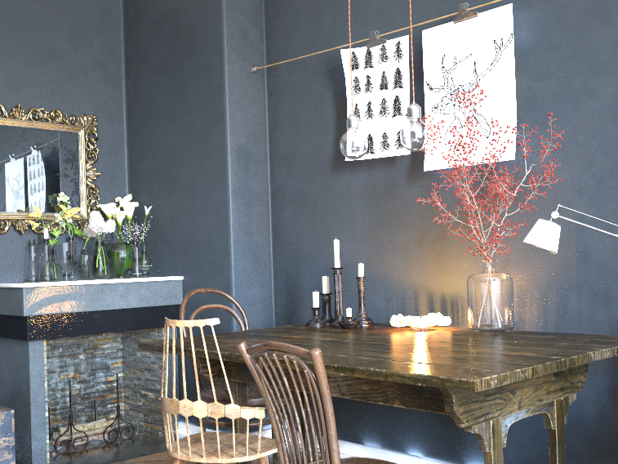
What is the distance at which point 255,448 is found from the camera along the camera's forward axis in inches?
100.0

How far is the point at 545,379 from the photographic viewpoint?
93.8 inches

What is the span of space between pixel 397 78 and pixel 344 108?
453 millimetres

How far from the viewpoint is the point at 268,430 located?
13.5 feet

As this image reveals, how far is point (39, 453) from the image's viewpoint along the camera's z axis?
12.3ft

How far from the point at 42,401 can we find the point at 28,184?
1.34m

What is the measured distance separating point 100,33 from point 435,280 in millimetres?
2833

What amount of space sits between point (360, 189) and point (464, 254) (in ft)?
2.32

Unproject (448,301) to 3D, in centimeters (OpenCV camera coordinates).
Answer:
(64, 32, 335)

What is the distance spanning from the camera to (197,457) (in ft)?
8.05

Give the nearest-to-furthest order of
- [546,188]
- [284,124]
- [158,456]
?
1. [546,188]
2. [158,456]
3. [284,124]

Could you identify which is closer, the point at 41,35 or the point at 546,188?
the point at 546,188

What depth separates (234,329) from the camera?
4.02m

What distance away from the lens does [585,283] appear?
9.48 feet

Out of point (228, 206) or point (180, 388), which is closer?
point (228, 206)

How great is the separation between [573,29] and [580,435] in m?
1.61

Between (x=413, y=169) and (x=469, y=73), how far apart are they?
0.54 m

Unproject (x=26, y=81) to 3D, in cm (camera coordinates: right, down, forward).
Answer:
(-172, -92, 439)

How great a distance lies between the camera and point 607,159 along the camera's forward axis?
2834mm

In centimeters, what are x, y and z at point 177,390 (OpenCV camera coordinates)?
(-80, 96, 437)

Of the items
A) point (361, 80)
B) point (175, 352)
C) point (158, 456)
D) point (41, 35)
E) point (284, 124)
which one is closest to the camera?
point (175, 352)

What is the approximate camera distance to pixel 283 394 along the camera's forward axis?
2000 millimetres

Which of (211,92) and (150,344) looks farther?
(211,92)
